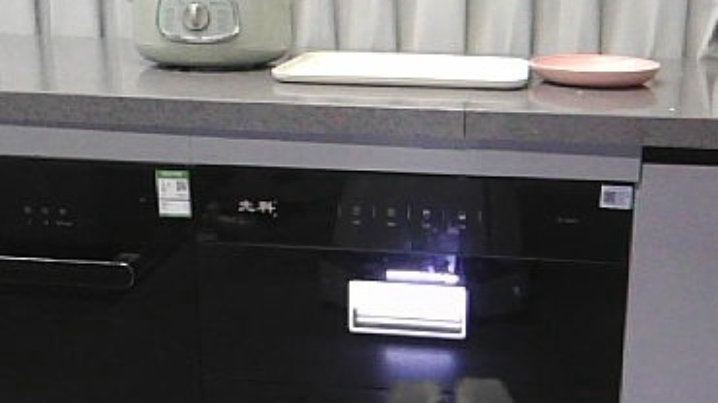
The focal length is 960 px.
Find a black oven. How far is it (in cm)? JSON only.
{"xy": [16, 369], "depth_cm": 140.6}
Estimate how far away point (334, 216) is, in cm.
129.2
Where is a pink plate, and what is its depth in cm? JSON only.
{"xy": [559, 68], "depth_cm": 141.5}
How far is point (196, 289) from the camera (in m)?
1.34
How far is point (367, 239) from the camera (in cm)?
130.4
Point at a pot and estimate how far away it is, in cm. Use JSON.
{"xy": [193, 20], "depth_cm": 150.3}
